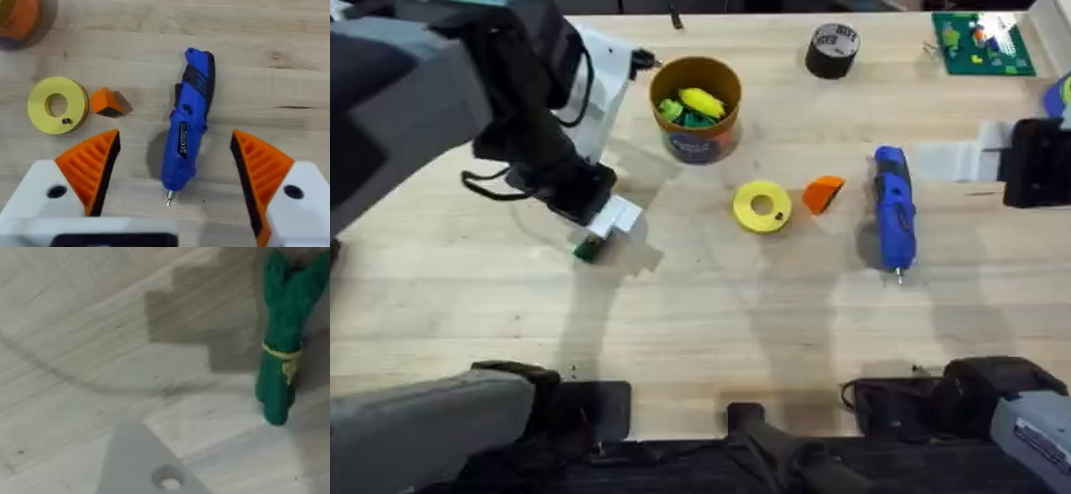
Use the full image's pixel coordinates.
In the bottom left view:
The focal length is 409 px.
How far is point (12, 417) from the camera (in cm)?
26.0
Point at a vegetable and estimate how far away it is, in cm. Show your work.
Position in the image: (287, 336)
Opposite edges: (288, 416), (297, 258)
Span in pixels = sqrt((297 - 288)^2 + (416 - 258)^2) = 158 px
Actual span: about 8.8 cm
Depth = focal length * actual span / span in pixels = 409 * 8.8 / 158 = 22.8 cm
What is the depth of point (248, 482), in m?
0.291
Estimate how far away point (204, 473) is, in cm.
28.7
